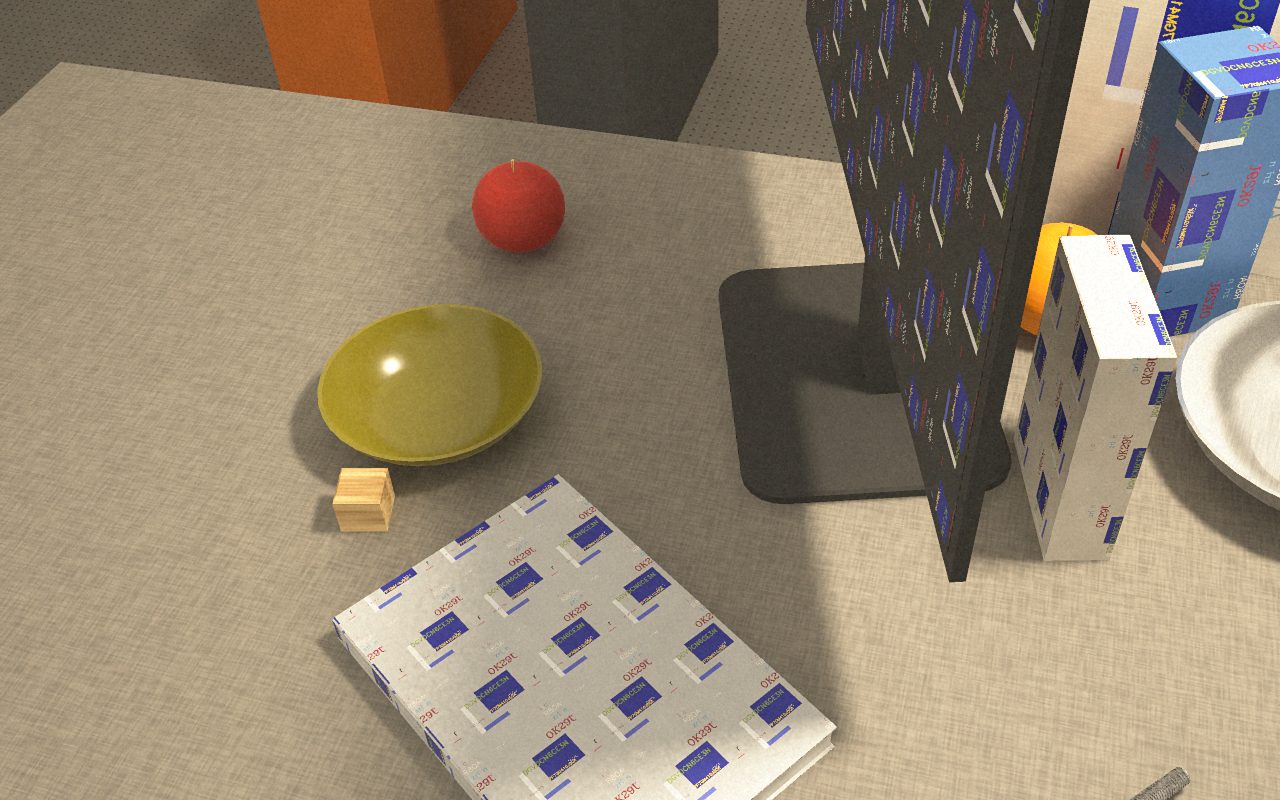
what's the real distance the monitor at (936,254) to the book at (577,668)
About 29.5 centimeters apart.
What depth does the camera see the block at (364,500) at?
Roughly 80.6 centimeters.
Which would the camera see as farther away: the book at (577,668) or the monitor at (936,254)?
The farther one is the book.
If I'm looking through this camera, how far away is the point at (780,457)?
That's 84.1 centimeters.
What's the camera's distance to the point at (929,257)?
Depth: 63.2 centimeters.
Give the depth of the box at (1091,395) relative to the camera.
I'd say 68.9 centimeters.
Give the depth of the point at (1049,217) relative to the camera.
Around 99.3 centimeters.
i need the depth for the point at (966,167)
That's 55.2 centimeters.
